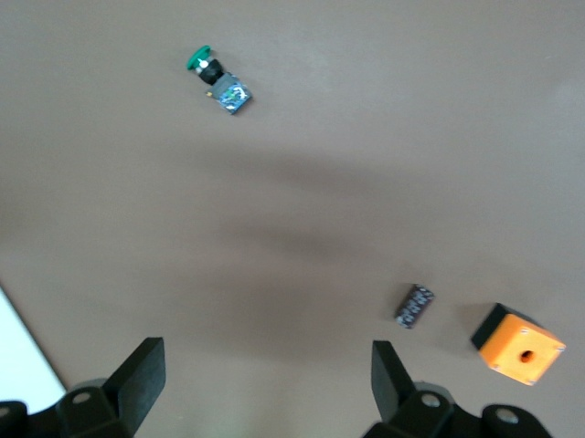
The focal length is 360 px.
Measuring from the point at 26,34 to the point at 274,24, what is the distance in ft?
0.99

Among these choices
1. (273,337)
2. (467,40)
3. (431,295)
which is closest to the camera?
(467,40)

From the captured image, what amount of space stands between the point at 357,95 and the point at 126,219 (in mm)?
357

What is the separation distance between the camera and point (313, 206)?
0.49 m

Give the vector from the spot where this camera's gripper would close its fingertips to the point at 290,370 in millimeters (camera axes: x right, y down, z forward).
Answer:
(3, 183, 407)

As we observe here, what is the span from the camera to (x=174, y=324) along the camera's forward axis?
547 mm

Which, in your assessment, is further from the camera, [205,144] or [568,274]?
[568,274]

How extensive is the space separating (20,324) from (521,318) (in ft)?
2.48

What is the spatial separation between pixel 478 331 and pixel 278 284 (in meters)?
0.32

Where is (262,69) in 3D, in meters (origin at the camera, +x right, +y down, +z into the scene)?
(-0.040, -0.187, 0.438)

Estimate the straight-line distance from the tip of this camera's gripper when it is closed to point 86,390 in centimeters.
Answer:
7.5

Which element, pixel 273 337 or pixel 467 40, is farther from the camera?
pixel 273 337

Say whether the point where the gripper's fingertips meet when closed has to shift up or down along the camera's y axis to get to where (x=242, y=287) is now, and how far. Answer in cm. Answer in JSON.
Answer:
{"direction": "down", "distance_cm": 4.1}

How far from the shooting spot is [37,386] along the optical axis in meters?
0.57

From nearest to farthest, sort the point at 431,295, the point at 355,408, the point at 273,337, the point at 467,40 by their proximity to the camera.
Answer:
the point at 467,40, the point at 431,295, the point at 273,337, the point at 355,408

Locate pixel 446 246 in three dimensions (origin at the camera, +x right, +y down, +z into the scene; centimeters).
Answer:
(21.8, 3.8, 50.6)

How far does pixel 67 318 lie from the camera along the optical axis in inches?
21.45

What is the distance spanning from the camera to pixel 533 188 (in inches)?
18.90

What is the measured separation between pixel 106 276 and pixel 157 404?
244 millimetres

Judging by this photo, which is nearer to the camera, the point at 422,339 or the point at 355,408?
the point at 422,339

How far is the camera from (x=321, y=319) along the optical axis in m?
0.54

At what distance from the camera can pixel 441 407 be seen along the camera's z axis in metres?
0.10

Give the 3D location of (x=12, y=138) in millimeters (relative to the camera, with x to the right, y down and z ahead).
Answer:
(-374, -109, 463)

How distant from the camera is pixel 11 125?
0.46 meters

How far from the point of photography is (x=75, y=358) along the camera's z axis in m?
0.57

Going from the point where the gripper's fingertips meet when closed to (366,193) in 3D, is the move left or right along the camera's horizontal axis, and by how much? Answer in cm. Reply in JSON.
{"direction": "right", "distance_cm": 10.8}

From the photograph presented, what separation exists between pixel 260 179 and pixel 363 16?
0.23 meters
